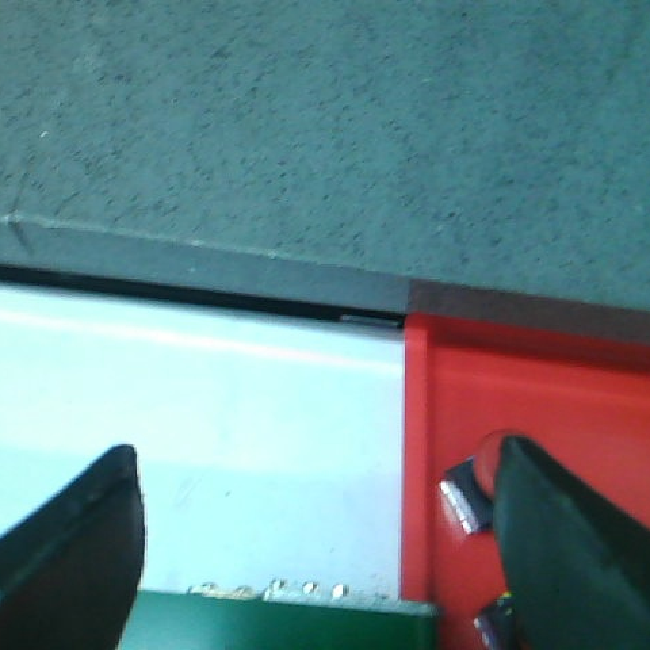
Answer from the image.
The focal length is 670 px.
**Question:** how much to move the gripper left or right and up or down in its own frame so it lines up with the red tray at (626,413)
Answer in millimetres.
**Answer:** Right: 189 millimetres, down: 138 millimetres.

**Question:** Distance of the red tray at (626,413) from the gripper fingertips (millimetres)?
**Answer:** 362 millimetres.

